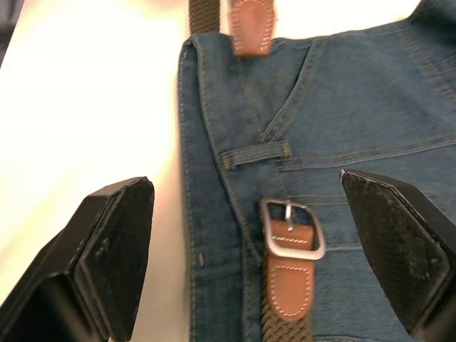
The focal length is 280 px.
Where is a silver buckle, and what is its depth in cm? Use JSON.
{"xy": [279, 251], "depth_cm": 13.8}
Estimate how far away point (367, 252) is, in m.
0.086
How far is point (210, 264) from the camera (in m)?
0.158
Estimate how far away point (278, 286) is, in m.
0.136
